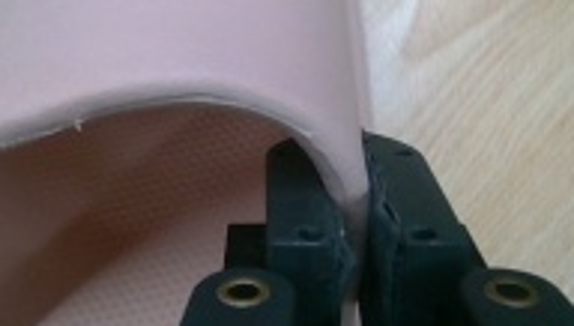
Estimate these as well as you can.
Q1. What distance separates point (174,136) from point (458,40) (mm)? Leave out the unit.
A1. 81

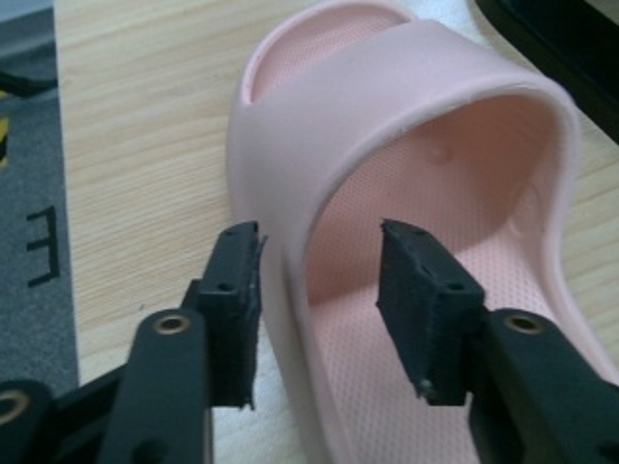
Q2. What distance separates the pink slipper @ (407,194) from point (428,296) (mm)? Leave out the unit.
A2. 97

